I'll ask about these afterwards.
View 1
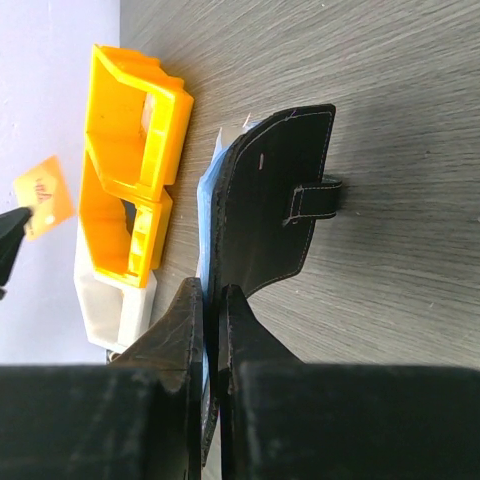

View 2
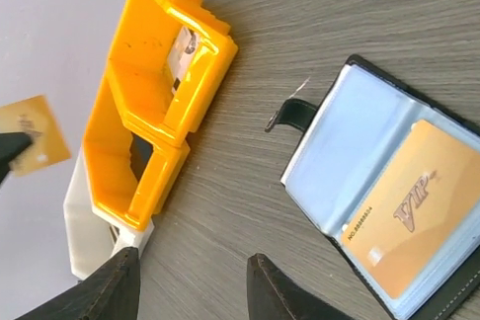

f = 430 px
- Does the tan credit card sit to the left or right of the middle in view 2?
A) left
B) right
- B
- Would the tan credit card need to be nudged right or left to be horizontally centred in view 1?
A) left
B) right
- B
